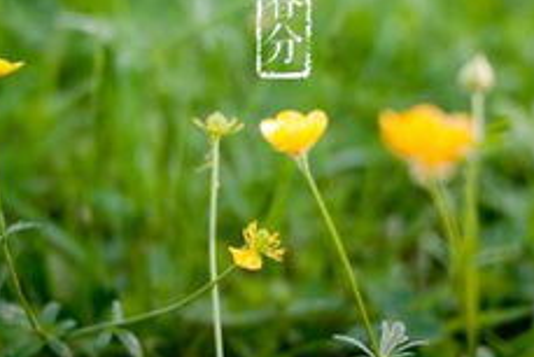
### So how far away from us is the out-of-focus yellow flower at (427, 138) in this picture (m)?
That's 0.292 metres.

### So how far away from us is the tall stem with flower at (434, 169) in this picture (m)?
That's 0.297 metres.

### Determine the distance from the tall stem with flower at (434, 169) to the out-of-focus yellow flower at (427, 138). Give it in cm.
Approximately 1.0 centimetres.

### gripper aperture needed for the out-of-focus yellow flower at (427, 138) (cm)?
Just about 2.4 centimetres.

